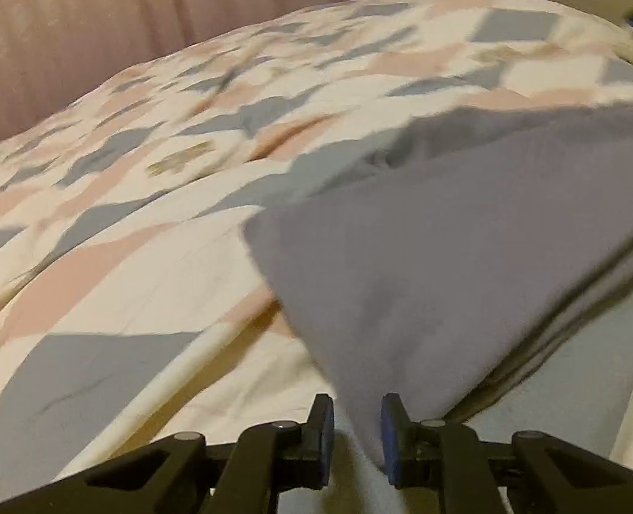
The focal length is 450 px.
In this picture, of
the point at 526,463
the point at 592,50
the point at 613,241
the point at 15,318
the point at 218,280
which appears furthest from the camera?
the point at 592,50

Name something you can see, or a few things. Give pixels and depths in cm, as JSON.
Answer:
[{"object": "garment", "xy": [483, 251], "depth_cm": 21.8}]

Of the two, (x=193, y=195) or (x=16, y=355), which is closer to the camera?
(x=16, y=355)

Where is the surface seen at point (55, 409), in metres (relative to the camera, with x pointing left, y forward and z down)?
(0.157, 0.219, 0.085)

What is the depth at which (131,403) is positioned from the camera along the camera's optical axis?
205 millimetres

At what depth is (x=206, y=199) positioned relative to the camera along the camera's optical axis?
1.269ft

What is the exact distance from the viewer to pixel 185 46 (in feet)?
5.662

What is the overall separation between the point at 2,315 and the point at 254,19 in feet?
5.911

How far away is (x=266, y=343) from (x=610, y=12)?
195.6 centimetres

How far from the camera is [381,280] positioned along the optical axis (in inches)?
8.66

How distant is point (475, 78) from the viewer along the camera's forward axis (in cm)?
53.3

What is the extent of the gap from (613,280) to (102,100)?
3.795 ft

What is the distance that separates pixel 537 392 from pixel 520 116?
25.3 centimetres

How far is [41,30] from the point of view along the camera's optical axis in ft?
4.707

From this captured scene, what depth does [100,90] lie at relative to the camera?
1.133 m

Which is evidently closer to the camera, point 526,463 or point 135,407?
point 526,463

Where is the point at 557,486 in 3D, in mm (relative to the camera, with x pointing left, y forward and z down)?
(-43, 63, 40)

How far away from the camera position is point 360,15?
42.05 inches
